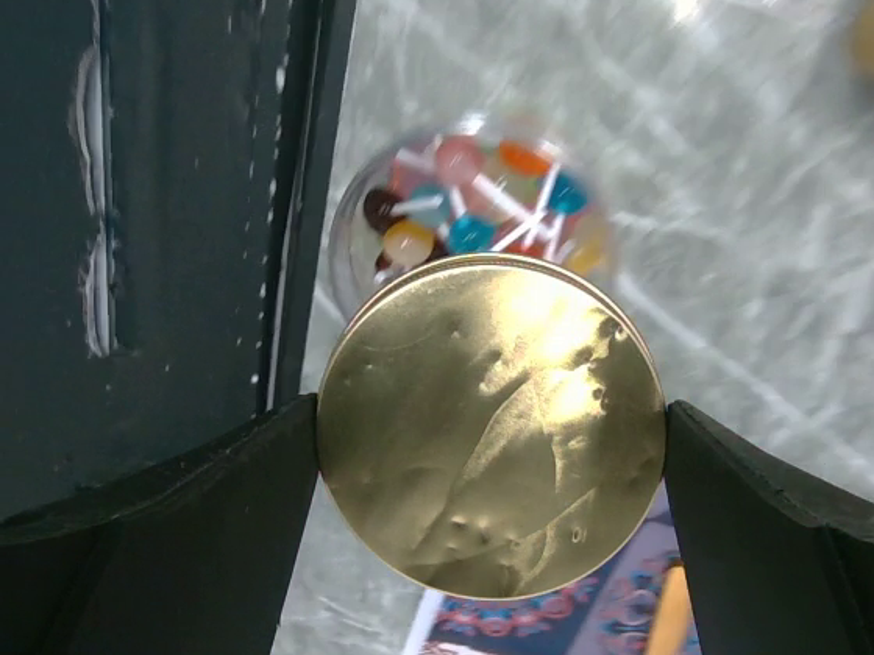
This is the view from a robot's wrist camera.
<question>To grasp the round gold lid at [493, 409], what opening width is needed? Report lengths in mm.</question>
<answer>76 mm</answer>
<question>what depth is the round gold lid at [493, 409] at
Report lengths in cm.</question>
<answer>13.2 cm</answer>
